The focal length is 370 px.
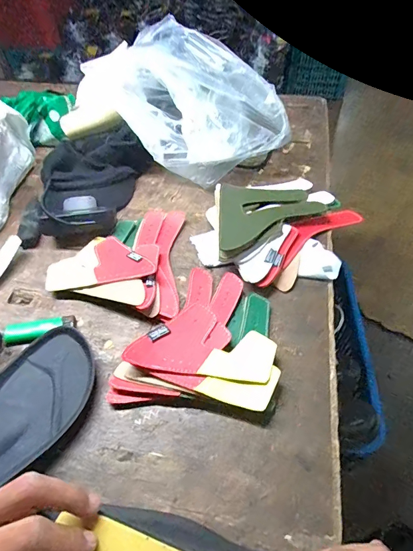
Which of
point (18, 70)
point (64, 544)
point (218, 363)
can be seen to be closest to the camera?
point (64, 544)

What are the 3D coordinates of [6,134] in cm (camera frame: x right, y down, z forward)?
(-31.0, -21.9, 57.5)

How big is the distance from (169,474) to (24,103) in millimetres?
631

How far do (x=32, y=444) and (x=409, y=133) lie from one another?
79.08 inches

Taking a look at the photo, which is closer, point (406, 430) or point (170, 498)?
point (170, 498)

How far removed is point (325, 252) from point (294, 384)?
0.194 metres

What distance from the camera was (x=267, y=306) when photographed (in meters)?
0.450

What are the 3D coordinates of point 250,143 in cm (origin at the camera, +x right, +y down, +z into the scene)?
(6.7, -20.0, 55.8)

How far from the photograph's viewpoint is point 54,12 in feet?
5.775

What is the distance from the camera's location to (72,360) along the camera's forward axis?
0.405 meters

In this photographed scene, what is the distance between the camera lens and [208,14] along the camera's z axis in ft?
5.889

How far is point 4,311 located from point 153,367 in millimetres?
223

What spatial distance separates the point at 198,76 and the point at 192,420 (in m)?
0.479

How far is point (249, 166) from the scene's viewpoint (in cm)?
62.6

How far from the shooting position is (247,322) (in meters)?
0.432

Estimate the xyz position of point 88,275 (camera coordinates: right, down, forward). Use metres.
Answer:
(-0.151, 0.000, 0.475)

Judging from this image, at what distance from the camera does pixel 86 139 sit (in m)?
0.638

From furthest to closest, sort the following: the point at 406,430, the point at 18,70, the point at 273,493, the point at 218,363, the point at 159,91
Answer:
the point at 18,70
the point at 406,430
the point at 159,91
the point at 218,363
the point at 273,493

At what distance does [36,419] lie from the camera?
1.208ft

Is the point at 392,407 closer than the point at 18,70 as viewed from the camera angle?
Yes

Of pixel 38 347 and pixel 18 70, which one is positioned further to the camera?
pixel 18 70

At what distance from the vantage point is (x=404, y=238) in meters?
1.441

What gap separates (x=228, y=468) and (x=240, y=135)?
44.3 cm
